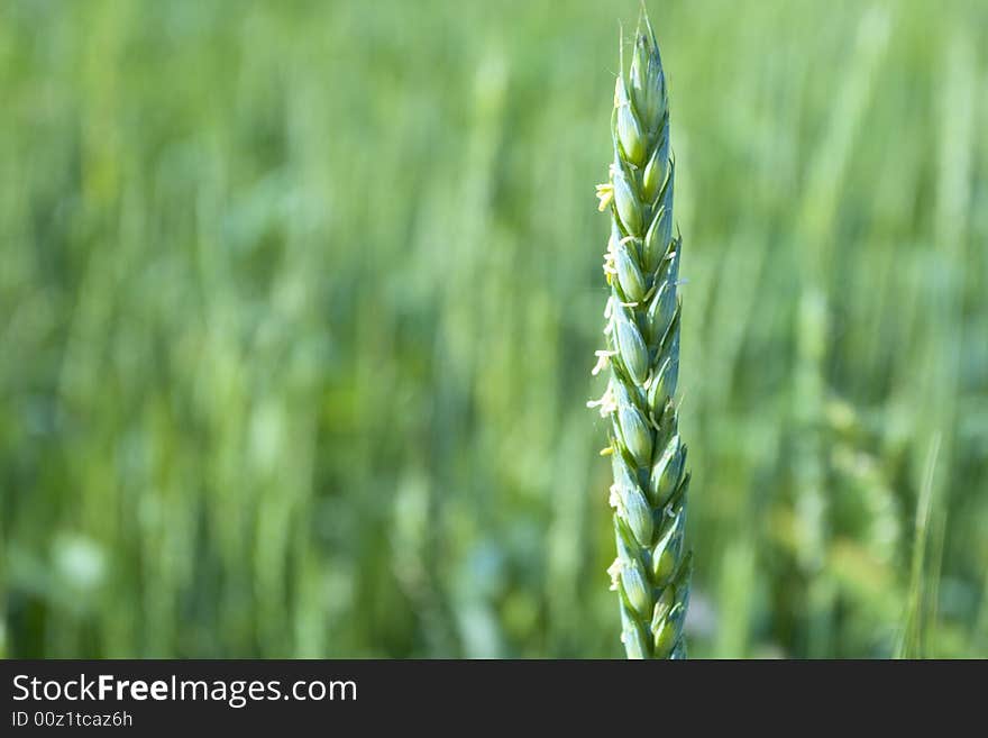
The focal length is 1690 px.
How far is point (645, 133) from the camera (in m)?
0.222
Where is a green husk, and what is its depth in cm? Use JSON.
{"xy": [645, 365], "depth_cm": 22.3}
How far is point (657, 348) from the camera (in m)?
0.225
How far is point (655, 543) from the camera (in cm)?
23.2
